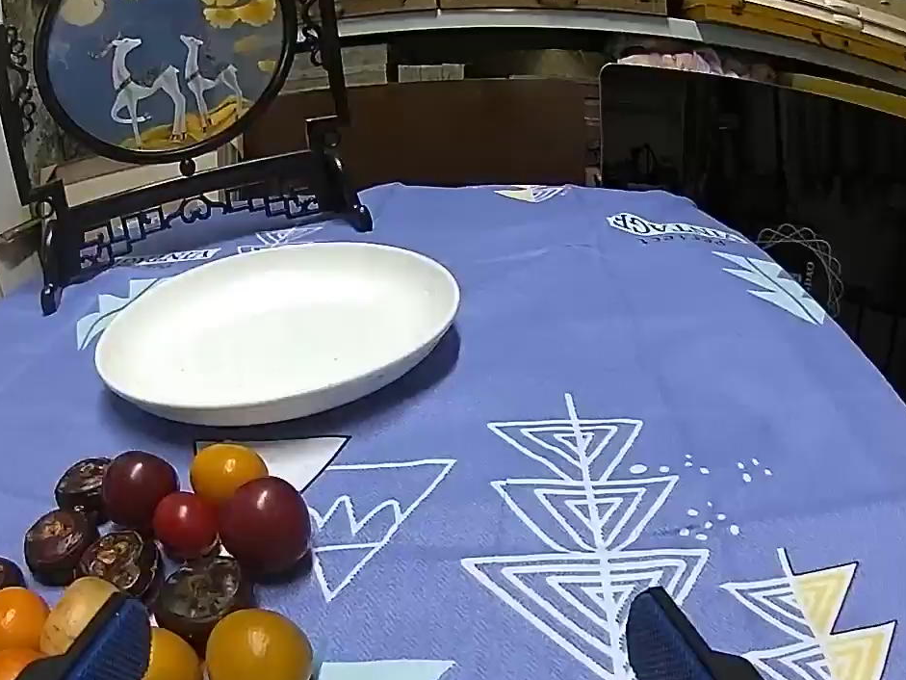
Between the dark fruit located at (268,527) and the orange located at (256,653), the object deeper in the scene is the dark fruit.
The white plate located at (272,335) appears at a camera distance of seventeen inches.
